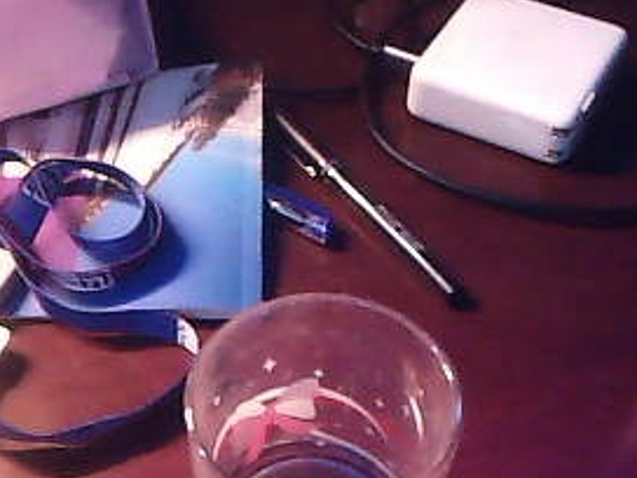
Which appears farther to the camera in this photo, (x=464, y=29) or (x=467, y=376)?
(x=464, y=29)

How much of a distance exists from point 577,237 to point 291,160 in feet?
0.43

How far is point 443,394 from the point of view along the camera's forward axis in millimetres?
306

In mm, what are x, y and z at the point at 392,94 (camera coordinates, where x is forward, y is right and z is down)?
(533, 35, -69)

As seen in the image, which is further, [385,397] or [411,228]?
[411,228]

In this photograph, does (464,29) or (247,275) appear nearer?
(247,275)

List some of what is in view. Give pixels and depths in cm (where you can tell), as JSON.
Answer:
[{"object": "white power adapter", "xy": [518, 66], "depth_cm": 50.6}, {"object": "pen", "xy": [380, 221], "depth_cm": 46.3}, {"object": "glass cup", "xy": [319, 467]}, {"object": "lanyard", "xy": [38, 221], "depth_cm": 44.7}]

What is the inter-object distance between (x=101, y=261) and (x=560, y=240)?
0.20 metres

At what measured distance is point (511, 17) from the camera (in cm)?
53.2

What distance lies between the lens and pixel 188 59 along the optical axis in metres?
0.55

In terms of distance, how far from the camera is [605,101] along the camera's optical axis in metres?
0.54

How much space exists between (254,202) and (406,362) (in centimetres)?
16.0

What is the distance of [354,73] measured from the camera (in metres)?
0.54

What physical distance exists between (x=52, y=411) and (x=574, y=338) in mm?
208

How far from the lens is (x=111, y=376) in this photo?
0.41 meters

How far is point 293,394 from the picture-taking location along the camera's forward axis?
350mm

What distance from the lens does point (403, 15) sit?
0.58 metres

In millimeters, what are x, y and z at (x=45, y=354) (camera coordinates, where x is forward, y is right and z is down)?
(413, -108, 46)
